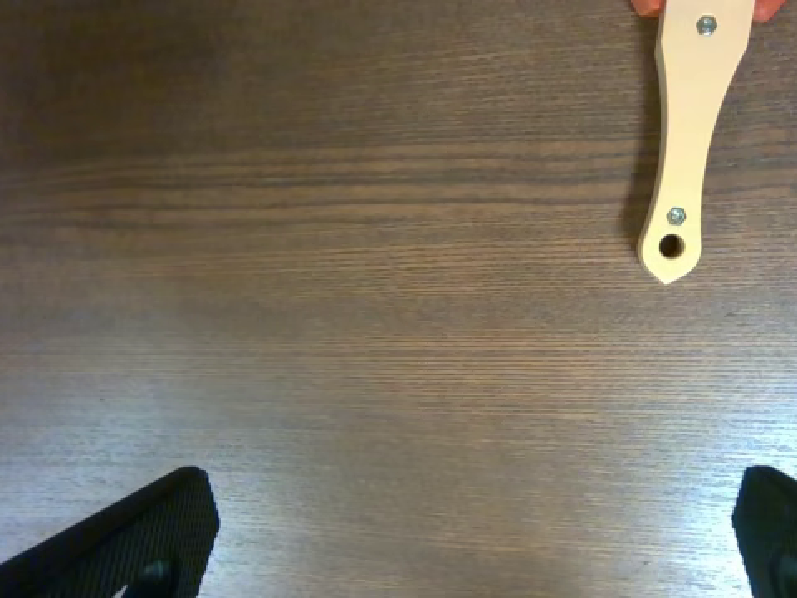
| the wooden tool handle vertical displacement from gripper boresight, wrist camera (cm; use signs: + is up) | 8.1 |
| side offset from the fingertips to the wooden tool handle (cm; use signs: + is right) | 9.5 |
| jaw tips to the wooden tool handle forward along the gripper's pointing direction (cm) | 17.0 |
